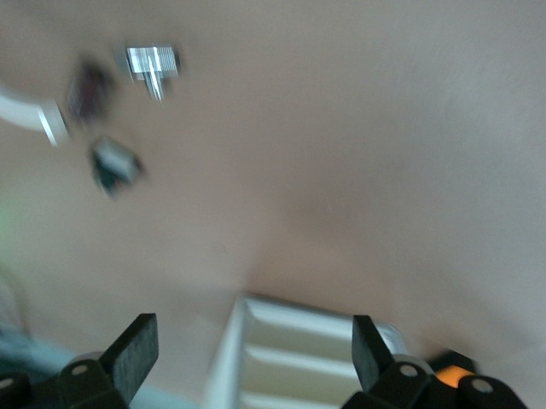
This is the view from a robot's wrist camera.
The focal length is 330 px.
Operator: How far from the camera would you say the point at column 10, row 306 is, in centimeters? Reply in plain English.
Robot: That's 61 cm.
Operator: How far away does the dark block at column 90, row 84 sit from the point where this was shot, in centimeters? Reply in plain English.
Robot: It's roughly 32 cm from the lens.
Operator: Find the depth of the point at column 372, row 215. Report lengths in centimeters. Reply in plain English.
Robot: I'd estimate 43 cm.
